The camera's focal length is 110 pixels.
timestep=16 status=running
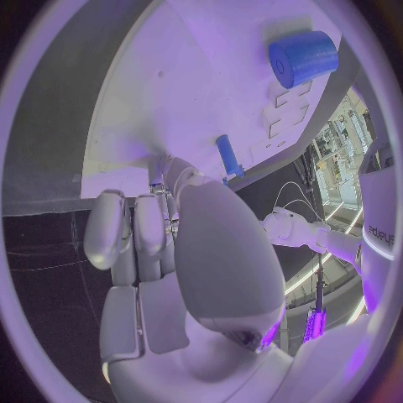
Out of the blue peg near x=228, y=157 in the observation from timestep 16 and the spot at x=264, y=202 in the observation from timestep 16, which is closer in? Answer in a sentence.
The blue peg near x=228, y=157 in the observation from timestep 16 is nearer.
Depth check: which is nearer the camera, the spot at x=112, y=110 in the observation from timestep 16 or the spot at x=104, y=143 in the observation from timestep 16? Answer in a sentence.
The spot at x=112, y=110 in the observation from timestep 16 is nearer the lens.
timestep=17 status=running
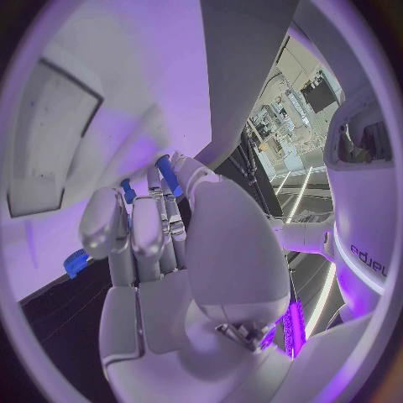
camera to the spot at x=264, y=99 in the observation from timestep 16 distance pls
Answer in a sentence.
The depth is 10.0cm.
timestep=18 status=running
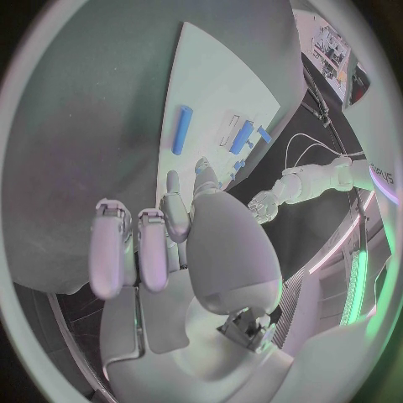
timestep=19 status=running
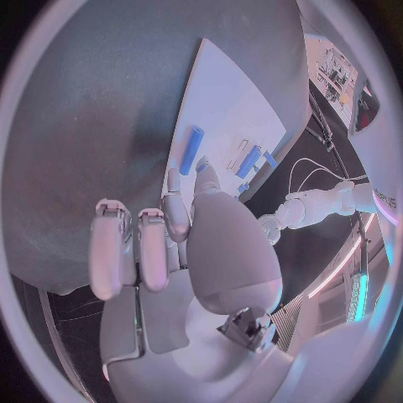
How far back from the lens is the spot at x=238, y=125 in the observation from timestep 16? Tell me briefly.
Looks like 13.6cm.
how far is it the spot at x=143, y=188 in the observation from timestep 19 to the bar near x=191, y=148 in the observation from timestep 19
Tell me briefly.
Straight line: 7.5cm.
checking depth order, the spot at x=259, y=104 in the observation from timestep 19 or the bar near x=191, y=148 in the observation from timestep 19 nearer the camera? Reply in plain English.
The bar near x=191, y=148 in the observation from timestep 19, it seems.
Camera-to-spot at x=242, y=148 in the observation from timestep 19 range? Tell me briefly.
Looks like 18.3cm.
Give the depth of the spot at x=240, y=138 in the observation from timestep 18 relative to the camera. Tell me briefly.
Looks like 19.9cm.
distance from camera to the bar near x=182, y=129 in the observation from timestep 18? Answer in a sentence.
It's 11.6cm away.
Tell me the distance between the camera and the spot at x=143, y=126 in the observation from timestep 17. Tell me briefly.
Maybe 7.9cm.
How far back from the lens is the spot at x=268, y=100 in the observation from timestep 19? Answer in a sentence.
The depth is 14.2cm.
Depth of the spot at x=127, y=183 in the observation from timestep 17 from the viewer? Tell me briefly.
Maybe 11.0cm.
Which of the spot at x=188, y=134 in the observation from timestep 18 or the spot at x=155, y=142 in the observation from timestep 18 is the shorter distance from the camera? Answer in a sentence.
The closer one is the spot at x=155, y=142 in the observation from timestep 18.
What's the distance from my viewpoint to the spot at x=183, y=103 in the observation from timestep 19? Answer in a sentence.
It's roughly 8.7cm from the lens.
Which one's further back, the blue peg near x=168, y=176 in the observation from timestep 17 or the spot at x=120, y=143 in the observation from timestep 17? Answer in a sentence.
The blue peg near x=168, y=176 in the observation from timestep 17 lies farther out.
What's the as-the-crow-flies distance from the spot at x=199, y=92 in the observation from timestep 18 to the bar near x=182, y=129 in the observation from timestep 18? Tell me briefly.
Roughly 4.2cm in a straight line.
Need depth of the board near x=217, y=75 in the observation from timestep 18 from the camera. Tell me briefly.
Roughly 10.2cm.
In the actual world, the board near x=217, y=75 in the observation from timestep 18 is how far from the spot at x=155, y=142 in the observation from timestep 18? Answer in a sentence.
That's roughly 10.1cm.
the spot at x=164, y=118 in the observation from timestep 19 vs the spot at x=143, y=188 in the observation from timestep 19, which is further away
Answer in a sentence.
The spot at x=143, y=188 in the observation from timestep 19 is more distant.
